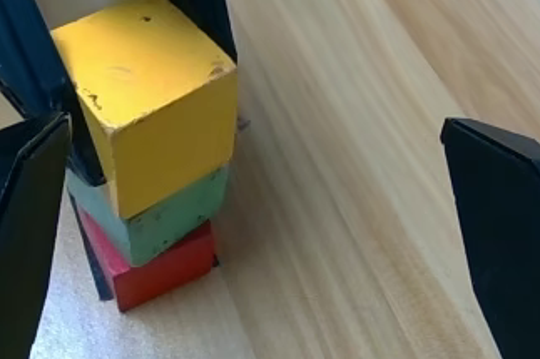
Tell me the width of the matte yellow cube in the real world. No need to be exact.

approximately 0.04 m

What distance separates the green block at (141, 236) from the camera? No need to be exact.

approximately 0.21 m

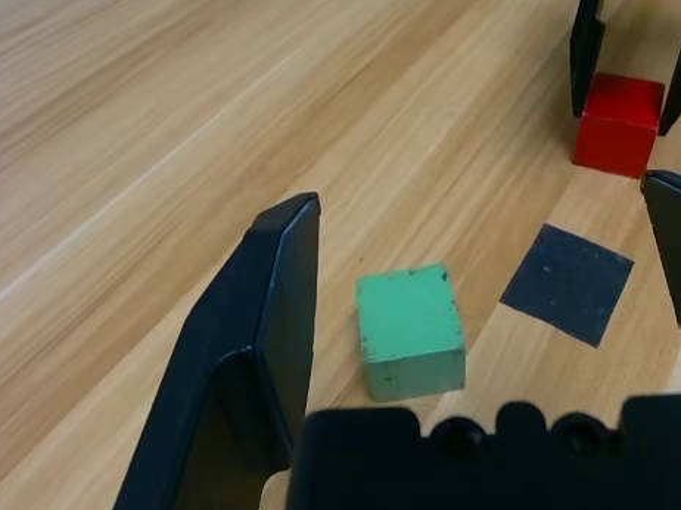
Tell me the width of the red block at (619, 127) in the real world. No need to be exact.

approximately 0.04 m

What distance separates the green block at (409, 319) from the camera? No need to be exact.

approximately 0.24 m

